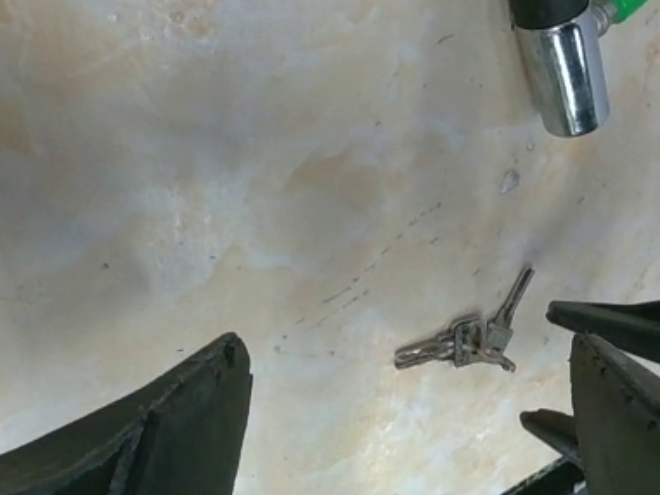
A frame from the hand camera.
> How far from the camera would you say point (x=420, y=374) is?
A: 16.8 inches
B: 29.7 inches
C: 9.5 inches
C
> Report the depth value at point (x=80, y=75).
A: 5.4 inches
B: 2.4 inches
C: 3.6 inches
A
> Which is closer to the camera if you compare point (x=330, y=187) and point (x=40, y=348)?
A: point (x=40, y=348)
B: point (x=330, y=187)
A
